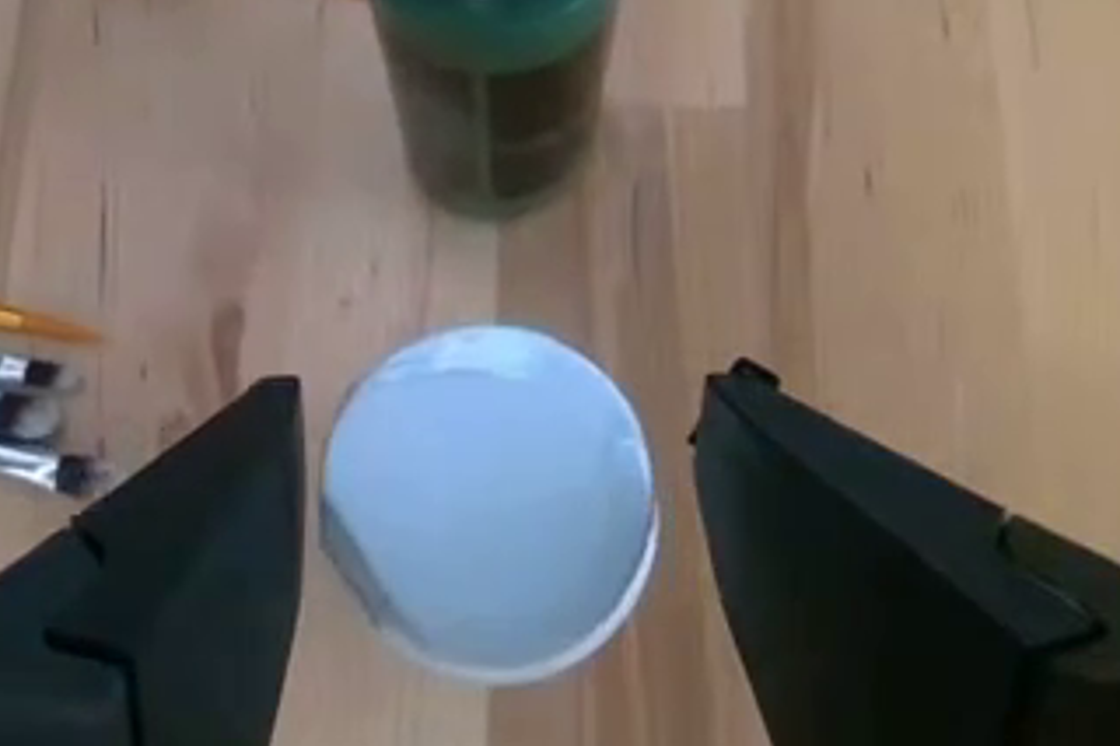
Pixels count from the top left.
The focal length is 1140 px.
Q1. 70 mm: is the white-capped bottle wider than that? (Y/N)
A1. N

